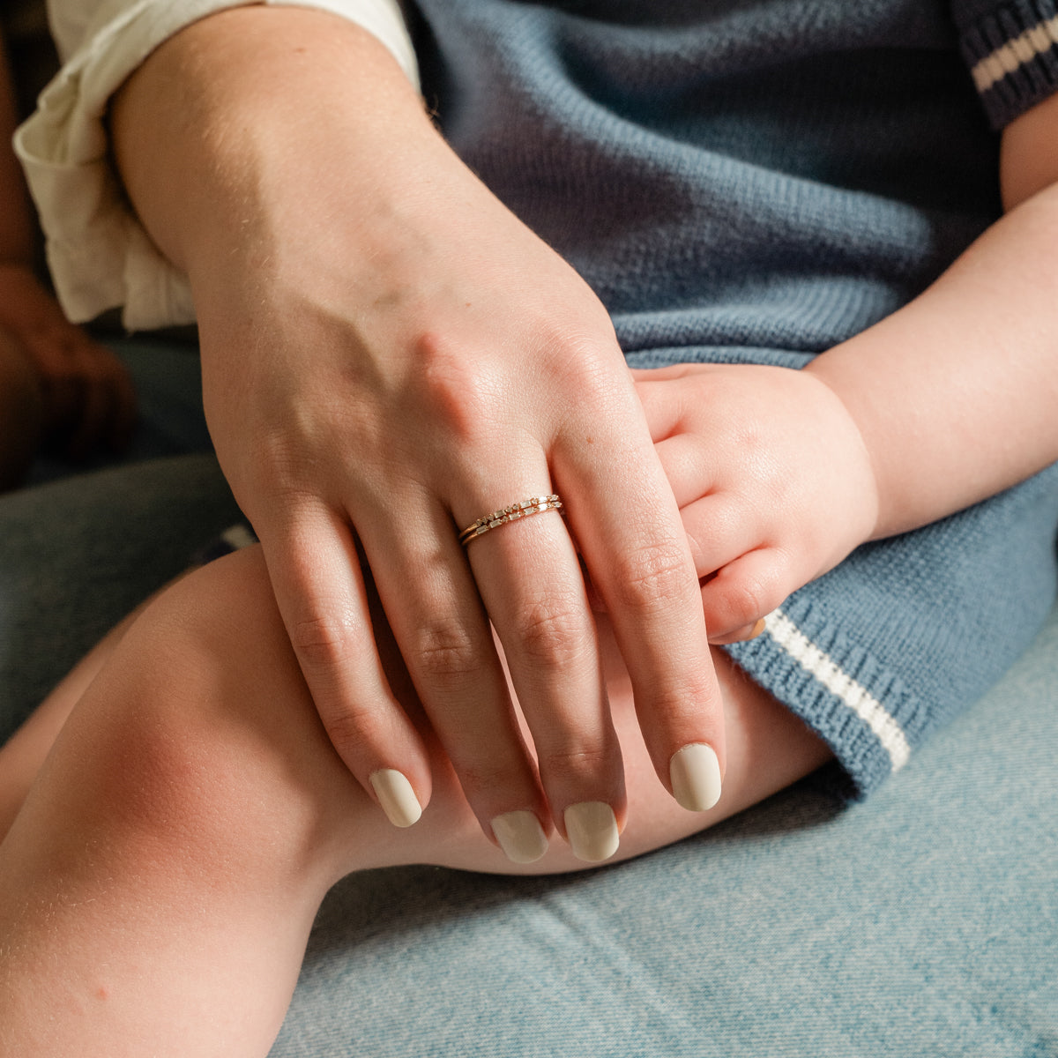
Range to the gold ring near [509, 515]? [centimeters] 21.8
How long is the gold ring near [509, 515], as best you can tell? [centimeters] 1.8
